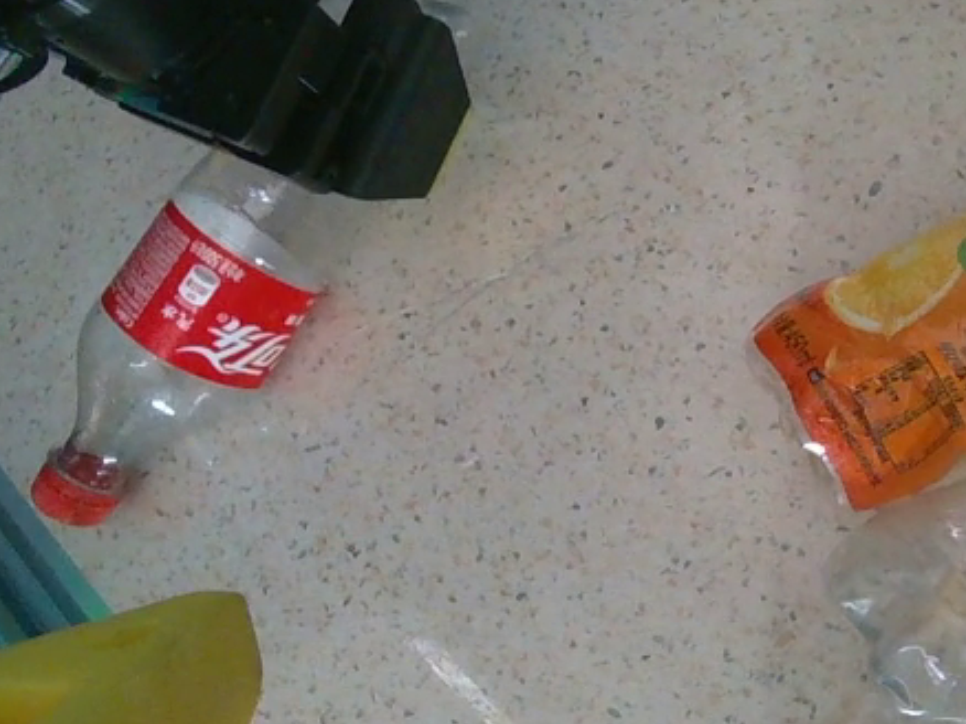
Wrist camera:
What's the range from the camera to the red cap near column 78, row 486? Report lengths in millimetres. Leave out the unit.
322
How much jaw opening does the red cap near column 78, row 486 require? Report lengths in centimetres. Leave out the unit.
3.1
